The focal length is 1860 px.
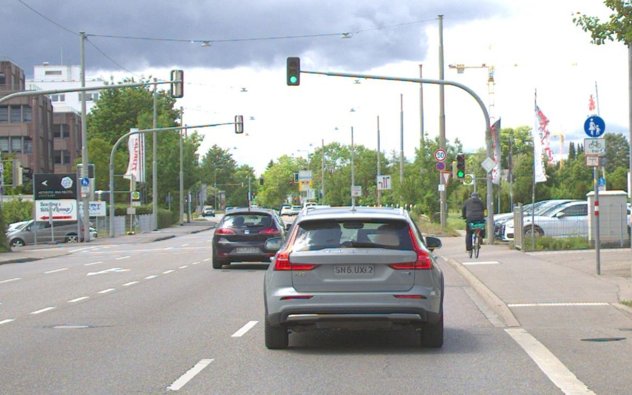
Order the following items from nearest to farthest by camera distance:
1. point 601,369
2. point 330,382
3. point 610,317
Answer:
point 330,382
point 601,369
point 610,317

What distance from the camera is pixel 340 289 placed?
1797cm

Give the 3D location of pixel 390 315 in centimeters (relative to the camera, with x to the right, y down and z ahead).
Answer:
(72, 114, 1801)

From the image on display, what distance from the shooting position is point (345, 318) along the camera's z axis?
1787 centimetres

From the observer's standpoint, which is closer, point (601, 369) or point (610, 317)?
point (601, 369)

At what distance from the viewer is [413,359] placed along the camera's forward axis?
17836 millimetres

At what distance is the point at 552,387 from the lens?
595 inches

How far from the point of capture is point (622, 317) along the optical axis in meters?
23.9

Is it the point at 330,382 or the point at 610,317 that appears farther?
the point at 610,317

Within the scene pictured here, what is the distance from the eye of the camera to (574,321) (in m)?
23.4

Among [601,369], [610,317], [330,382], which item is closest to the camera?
[330,382]

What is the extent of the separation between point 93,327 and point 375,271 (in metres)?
5.66

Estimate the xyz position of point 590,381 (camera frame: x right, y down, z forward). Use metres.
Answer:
(2.30, 1.53, 15.53)

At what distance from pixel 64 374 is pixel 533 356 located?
15.2 ft

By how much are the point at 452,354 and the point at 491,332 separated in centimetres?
310

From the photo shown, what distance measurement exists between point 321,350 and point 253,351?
0.89 m

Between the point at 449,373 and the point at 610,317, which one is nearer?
the point at 449,373

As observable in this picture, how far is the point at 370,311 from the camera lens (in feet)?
58.5

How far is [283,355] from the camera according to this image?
59.9ft

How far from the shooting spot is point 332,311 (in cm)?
1790

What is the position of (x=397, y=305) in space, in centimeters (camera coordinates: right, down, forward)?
(78, 103, 1787)

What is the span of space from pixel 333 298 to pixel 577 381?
3.16 meters

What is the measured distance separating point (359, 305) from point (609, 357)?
2.48 meters
